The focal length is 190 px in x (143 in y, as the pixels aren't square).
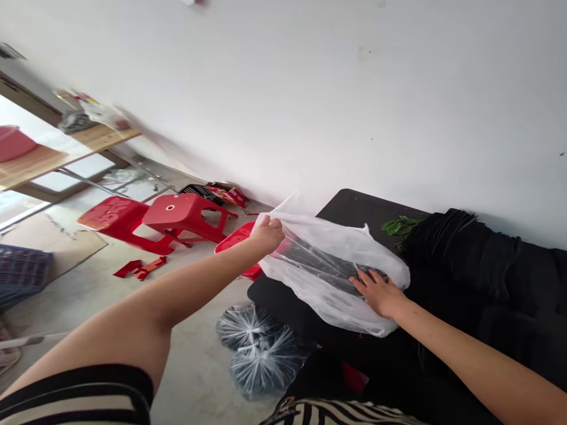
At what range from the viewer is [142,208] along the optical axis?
1.391 m

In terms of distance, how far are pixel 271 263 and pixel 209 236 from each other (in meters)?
0.944

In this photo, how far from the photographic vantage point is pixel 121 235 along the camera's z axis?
1590 millimetres

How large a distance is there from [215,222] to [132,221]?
0.502 m

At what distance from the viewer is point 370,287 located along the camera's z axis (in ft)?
1.433

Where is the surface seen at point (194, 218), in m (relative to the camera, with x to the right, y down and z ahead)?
(-0.548, 0.050, 1.288)

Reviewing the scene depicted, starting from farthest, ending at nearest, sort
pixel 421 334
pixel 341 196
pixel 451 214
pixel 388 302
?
1. pixel 341 196
2. pixel 451 214
3. pixel 388 302
4. pixel 421 334

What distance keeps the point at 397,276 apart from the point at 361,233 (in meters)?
0.168

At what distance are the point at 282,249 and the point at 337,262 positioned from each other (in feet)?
0.563

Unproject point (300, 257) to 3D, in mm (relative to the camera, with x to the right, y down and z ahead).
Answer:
(54, 176, 549)

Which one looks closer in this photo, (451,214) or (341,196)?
(451,214)

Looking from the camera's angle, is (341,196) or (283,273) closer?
(283,273)

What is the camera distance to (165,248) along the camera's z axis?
168.4cm

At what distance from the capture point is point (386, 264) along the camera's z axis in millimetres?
411

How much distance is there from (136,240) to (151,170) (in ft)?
3.880

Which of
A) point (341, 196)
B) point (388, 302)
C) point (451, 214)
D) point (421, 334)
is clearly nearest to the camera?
point (421, 334)

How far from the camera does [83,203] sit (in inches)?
100.27

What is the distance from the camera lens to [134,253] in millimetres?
1755

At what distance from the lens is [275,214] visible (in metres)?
0.522

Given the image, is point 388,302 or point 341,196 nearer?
point 388,302

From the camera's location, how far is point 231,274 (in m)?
0.324

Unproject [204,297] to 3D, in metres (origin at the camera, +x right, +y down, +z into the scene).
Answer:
(-0.110, 0.160, 0.288)

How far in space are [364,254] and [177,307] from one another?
1.179ft
